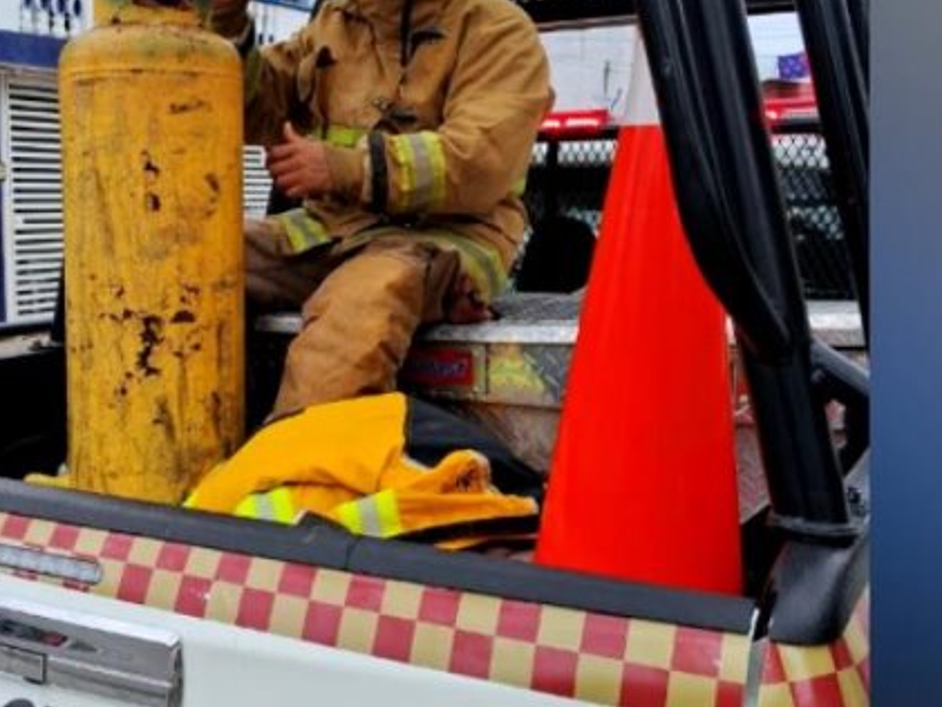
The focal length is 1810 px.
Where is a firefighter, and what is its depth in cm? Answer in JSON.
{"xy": [385, 126], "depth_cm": 385.0}
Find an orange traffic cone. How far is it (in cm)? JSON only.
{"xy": [647, 392], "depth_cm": 276.5}
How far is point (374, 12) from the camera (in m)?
3.95
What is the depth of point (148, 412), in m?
3.15
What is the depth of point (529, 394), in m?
3.42
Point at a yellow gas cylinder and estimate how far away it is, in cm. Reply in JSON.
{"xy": [153, 220], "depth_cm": 312.2}
